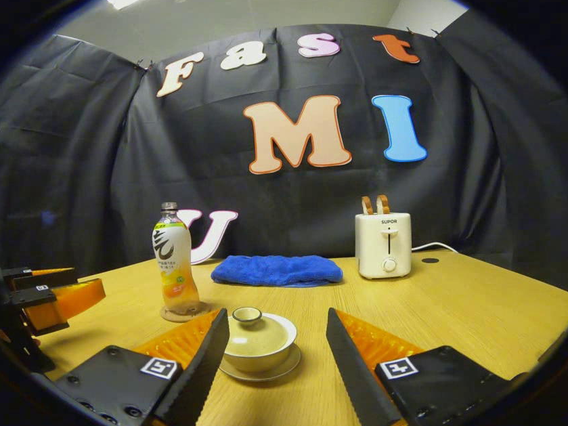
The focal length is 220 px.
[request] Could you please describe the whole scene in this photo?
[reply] A light wooden table holds a bottle of orange drink, a blue towel, a lidded cup on a saucer and a white toaster with bread in it. Behind the table hangs a dark curtain decorated with large colorful letters. Parts of a robot gripper with orange fingers are visible at the front.
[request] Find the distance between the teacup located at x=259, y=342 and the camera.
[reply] About 165mm
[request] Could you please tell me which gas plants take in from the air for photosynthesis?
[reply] Plants take in carbon dioxide for photosynthesis.
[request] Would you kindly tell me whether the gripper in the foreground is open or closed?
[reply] It is open.
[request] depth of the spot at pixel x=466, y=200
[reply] About 580mm
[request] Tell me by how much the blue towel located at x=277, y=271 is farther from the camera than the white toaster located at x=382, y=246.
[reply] About 79mm
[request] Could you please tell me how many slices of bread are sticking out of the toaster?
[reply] There are two slices of bread sticking out of the toaster.
